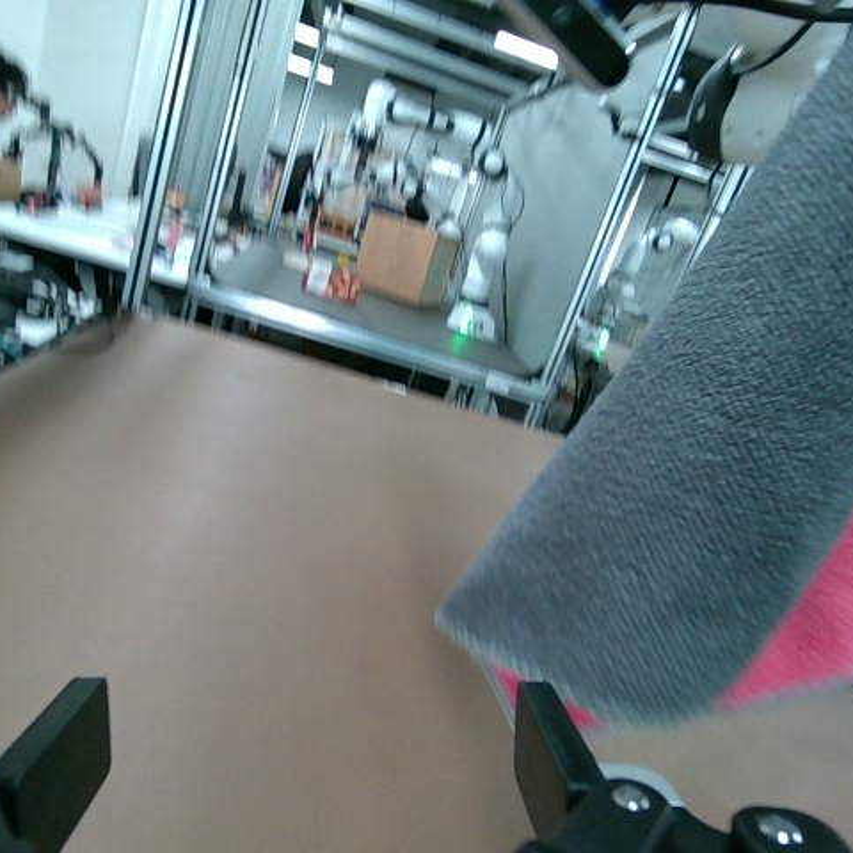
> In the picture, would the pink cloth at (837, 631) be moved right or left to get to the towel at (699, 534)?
left
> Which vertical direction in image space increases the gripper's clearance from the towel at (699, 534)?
down
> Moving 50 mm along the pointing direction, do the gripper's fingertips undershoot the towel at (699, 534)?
no
